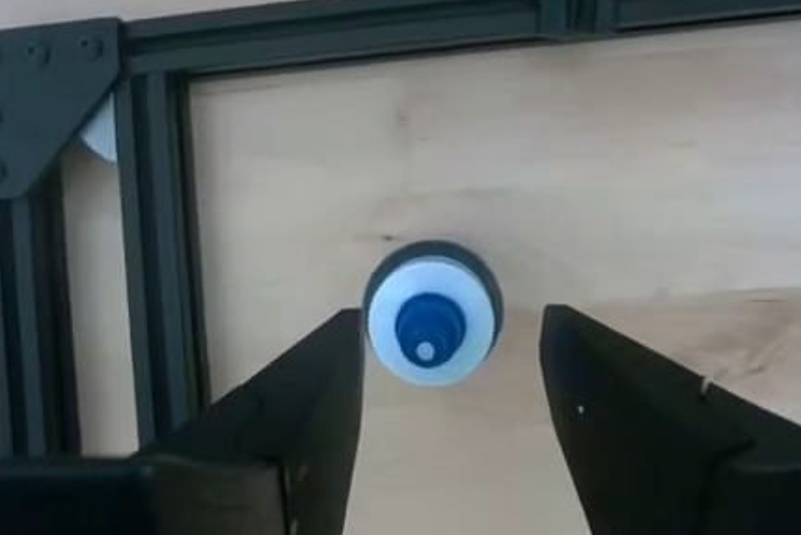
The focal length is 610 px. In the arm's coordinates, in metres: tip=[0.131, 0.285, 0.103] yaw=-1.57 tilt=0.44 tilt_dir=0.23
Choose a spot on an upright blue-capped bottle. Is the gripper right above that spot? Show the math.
Upright blue-capped bottle: pixel (431, 314)
Where the gripper would land: (462, 323)
Gap right in the picture ≈ -0.006 m
Gap up in the picture ≈ 0.002 m
Picture right, in the arm's axes = (cos(yaw), sin(yaw)) = (cos(-1.57), sin(-1.57)) = (0.001, -1.000)
Picture up, in the arm's axes = (-sin(yaw), cos(yaw)) = (1.000, 0.001)
Move = gap right × picture right + gap up × picture up = -0.006 × (0.001, -1.000) + 0.002 × (1.000, 0.001) = (0.002, 0.006) m
New position = tip + move = (0.131, 0.285) + (0.002, 0.006) = (0.133, 0.291) m
Distance to move = √(0.002² + 0.006²) = 0.006 m
Lined up (within 0.02 m)? 0.006 < 0.02, so yes
